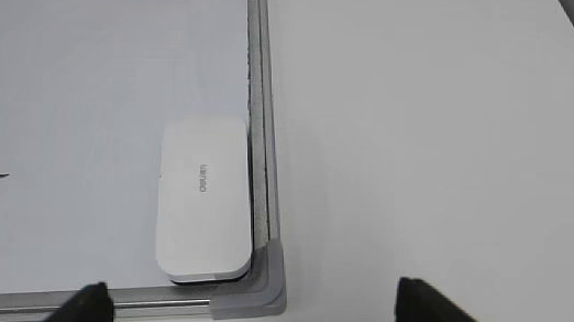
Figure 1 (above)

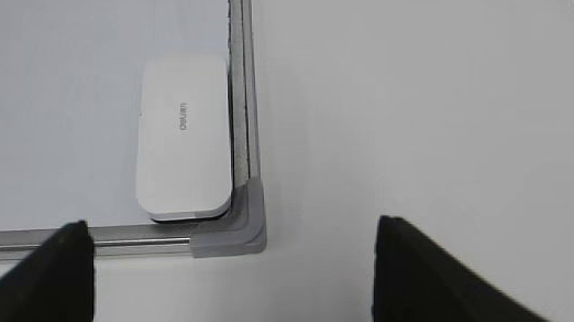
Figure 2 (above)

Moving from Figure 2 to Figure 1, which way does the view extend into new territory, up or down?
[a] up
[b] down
a

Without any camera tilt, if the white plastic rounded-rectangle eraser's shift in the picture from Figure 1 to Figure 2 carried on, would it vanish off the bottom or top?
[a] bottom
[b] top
b

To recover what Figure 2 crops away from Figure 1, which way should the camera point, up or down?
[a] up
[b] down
a

